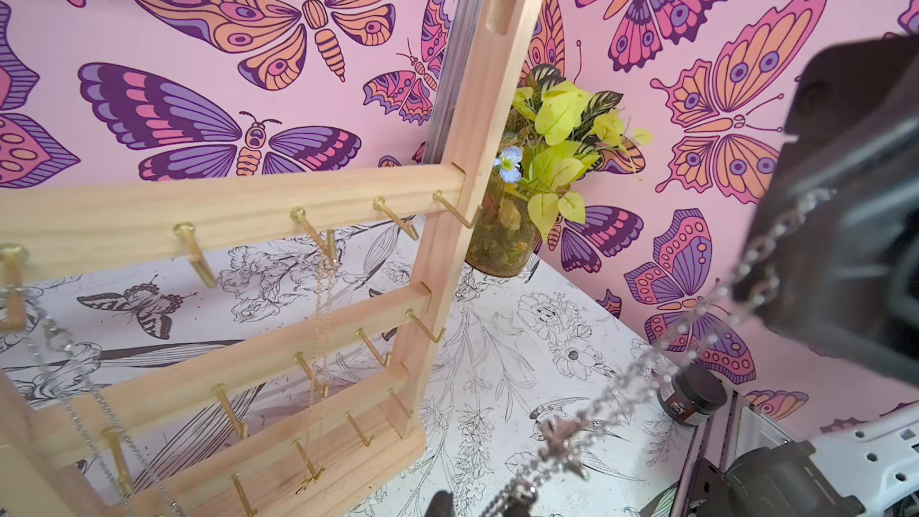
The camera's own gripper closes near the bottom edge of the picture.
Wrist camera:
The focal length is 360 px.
Could you tell me the side and height adjustment to line the gripper up with the wooden stand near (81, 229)? Answer in a sentence. Jog 12.4 cm left and 5.9 cm up.
In the wrist cam view, is the gold hook near (184, 229) up or down from where the gripper points, and by how much? Tell me briefly. Just 5.5 cm up.
Suppose you drive the end effector forward by 3 cm. Would you still come up short of the wooden stand? Write 1 for yes and 0 for no. 1
How far left or right of the fingertips is the gold hook near (184, 229)? Tell me briefly. 10.6 cm left.
How far does the gold hook near (184, 229) lie from the point of view of this shot? Answer in a sentence. That's 12.8 cm.
